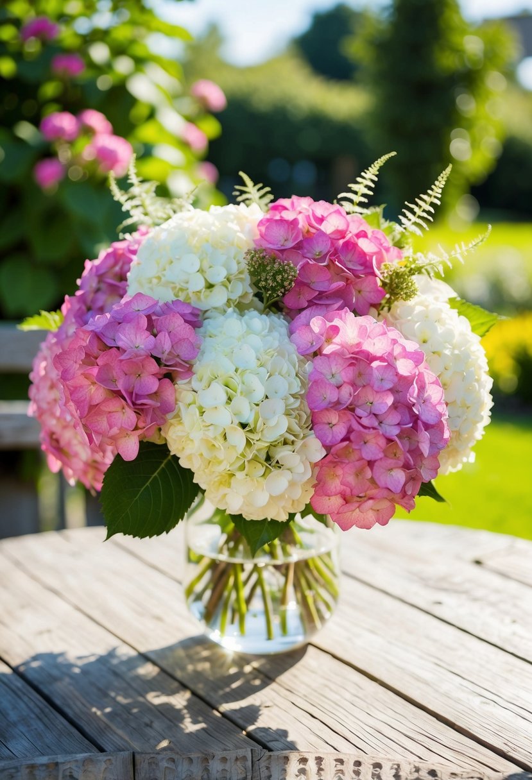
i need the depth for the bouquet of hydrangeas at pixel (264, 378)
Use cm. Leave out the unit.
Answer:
106.7
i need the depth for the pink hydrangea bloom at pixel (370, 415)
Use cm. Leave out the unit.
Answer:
103.6
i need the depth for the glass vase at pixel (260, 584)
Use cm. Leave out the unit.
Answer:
129.4
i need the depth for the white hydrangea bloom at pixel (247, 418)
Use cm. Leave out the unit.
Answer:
106.5
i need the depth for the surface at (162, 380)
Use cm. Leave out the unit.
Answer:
108.3
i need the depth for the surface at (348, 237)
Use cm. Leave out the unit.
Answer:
114.1
